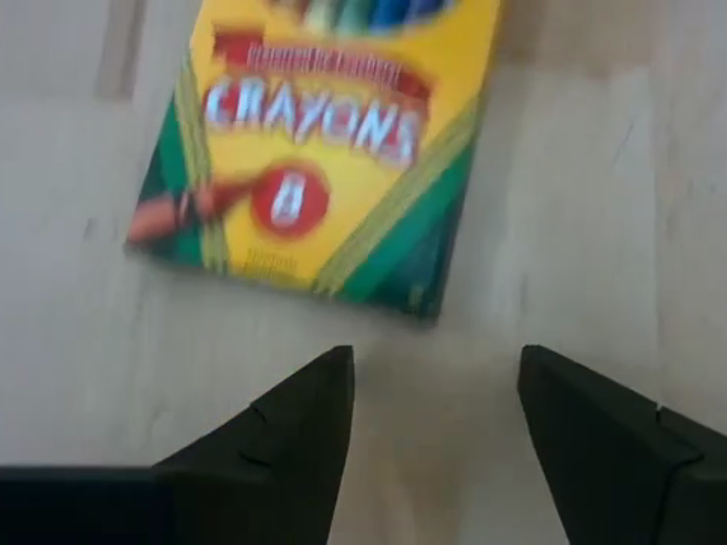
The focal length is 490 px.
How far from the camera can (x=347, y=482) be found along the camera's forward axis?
0.11 meters

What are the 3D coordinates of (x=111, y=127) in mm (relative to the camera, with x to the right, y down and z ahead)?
(-64, -37, 128)

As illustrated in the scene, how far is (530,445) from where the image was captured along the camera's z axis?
0.10m

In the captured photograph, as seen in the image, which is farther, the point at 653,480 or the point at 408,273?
the point at 408,273

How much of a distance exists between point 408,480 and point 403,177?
6.6 cm

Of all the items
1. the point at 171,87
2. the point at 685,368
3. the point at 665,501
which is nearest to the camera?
the point at 665,501

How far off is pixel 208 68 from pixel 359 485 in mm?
100

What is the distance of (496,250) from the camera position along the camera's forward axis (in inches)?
4.41

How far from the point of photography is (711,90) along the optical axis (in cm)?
11.3

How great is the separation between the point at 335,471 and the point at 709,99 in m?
0.12

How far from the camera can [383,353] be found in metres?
0.11

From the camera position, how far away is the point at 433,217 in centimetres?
10.4

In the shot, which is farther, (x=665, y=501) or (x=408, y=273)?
(x=408, y=273)

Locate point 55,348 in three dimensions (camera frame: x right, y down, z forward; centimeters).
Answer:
(-7.3, 1.8, 12.0)

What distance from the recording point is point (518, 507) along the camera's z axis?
0.10 meters

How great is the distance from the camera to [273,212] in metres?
0.11

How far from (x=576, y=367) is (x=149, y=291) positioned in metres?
0.10

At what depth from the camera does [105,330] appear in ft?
0.39

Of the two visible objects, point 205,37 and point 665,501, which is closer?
point 665,501

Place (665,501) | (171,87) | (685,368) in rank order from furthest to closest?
(171,87), (685,368), (665,501)

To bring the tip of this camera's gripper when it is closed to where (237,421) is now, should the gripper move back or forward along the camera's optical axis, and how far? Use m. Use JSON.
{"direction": "back", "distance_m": 0.038}

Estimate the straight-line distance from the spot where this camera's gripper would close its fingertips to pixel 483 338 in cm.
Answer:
1.1

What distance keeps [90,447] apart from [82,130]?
0.254ft

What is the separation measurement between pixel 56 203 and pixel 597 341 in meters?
0.13

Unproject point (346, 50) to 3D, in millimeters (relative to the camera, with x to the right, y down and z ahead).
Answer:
(-4, -50, 111)

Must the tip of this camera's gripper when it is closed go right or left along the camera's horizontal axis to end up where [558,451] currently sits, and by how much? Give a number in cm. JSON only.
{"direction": "right", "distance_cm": 1.8}

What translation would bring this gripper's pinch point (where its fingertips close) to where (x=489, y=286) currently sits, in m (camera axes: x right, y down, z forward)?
(0.012, -0.017, 0.002)
